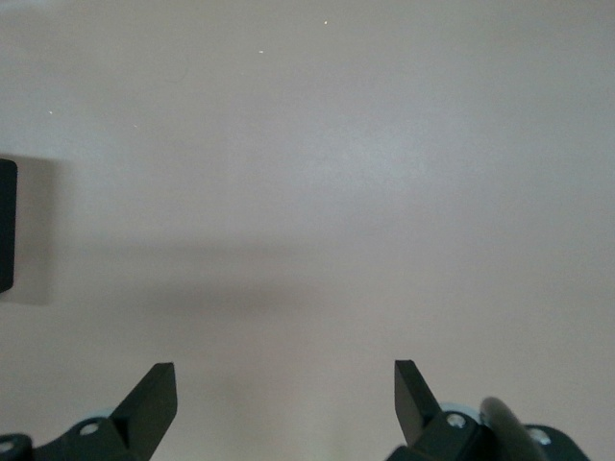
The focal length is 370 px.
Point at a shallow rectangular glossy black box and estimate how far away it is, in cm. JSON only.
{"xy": [7, 167], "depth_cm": 59.6}
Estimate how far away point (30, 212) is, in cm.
63.0
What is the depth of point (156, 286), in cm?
64.5
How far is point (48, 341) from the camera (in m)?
0.656
